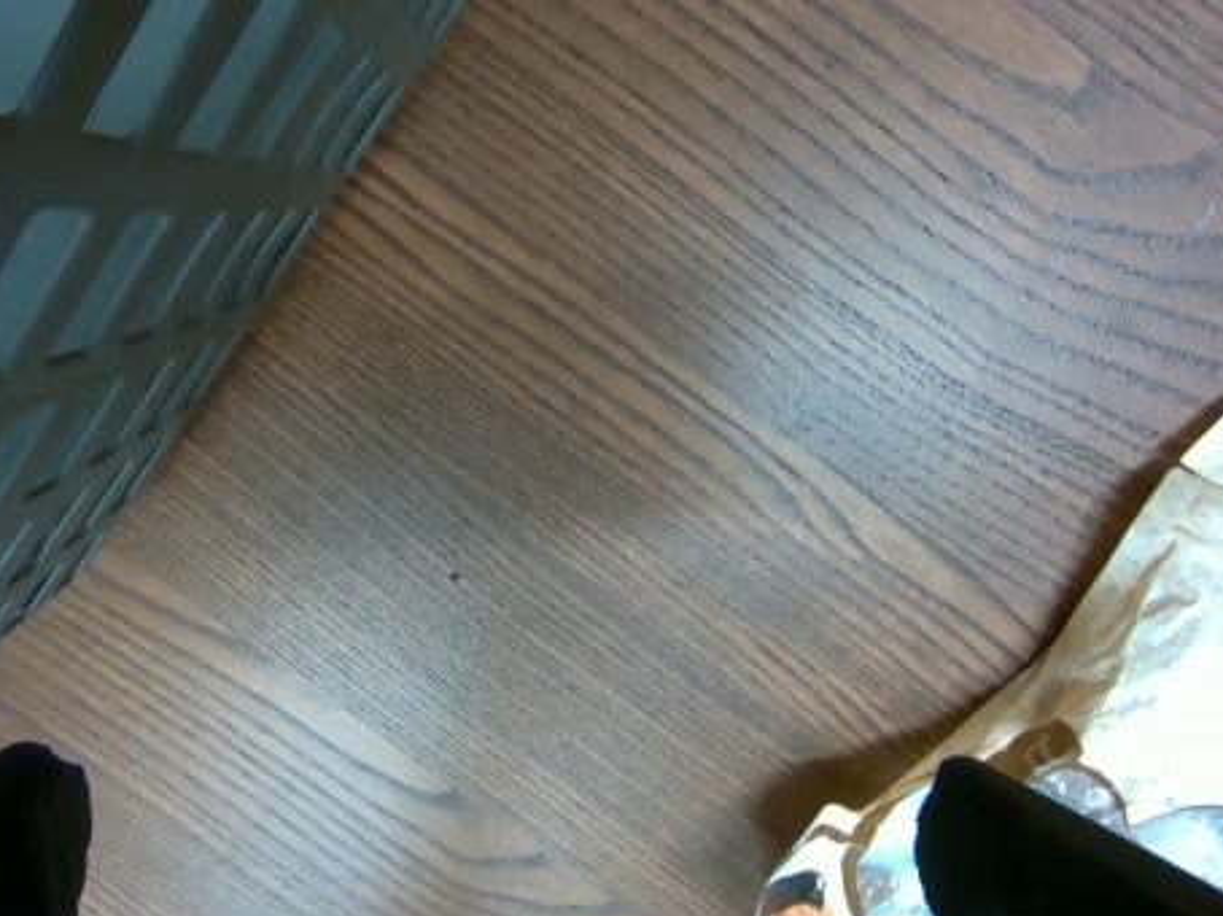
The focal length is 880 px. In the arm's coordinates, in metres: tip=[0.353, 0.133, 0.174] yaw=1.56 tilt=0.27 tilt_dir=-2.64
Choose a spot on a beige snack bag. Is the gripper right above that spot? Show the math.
Beige snack bag: at (1170, 723)
Where the gripper would land: (569, 468)
Gap right in the picture ≈ 0.164 m
Gap up in the picture ≈ -0.057 m
Picture right, in the arm's axes = (cos(yaw), sin(yaw)) = (cos(1.56), sin(1.56)) = (0.011, 1.000)
Picture up, in the arm's axes = (-sin(yaw), cos(yaw)) = (-1.000, 0.011)
Move = gap right × picture right + gap up × picture up = 0.164 × (0.011, 1.000) + (-0.057) × (-1.000, 0.011) = (0.059, 0.163) m
Target = tip + move = (0.353, 0.133) + (0.059, 0.163) = (0.412, 0.296) m
Length of the move = √(0.059² + 0.163²) = 0.173 m
Lined up (within 0.02 m)? 0.173 ≥ 0.02, so no
